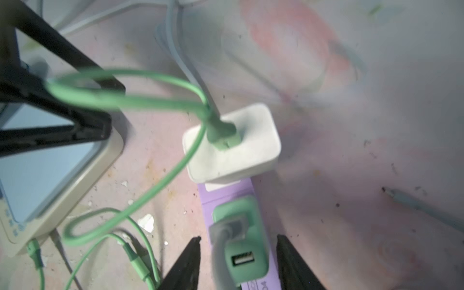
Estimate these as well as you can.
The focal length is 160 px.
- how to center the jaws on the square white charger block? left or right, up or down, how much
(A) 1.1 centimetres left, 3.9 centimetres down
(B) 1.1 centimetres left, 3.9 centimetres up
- (B) 1.1 centimetres left, 3.9 centimetres up
